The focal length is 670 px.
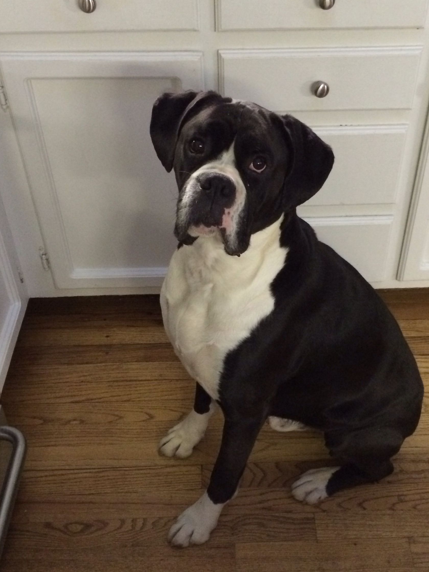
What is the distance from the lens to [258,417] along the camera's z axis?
4.13 ft

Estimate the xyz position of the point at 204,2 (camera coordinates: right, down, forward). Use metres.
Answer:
(-0.02, -0.56, 1.34)

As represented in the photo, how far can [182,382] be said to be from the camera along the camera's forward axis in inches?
68.7

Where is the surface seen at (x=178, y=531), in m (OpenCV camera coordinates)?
(-0.08, 0.51, 1.39)

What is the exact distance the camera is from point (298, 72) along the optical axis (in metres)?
1.42

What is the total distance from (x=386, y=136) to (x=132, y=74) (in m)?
0.58

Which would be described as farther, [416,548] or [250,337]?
[416,548]

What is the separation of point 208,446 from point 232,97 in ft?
2.64

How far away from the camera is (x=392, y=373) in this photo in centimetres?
133

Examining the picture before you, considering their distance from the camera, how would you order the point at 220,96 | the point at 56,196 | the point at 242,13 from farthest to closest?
the point at 56,196 → the point at 242,13 → the point at 220,96

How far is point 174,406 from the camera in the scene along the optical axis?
5.53ft

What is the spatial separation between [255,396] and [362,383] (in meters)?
0.24

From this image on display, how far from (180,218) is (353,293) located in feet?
1.29

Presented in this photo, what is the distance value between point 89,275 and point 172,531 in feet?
2.33

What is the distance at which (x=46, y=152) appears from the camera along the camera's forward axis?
5.07ft

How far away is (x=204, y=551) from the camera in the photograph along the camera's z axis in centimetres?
138

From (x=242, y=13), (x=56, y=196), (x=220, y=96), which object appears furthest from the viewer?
(x=56, y=196)

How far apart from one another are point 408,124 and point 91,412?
40.4 inches

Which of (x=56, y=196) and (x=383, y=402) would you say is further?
(x=56, y=196)

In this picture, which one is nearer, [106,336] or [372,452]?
[372,452]

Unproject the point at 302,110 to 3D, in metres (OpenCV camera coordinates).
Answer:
(0.19, -0.39, 1.48)

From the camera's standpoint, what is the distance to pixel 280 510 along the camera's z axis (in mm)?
1460

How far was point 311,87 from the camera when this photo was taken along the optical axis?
1.44 meters
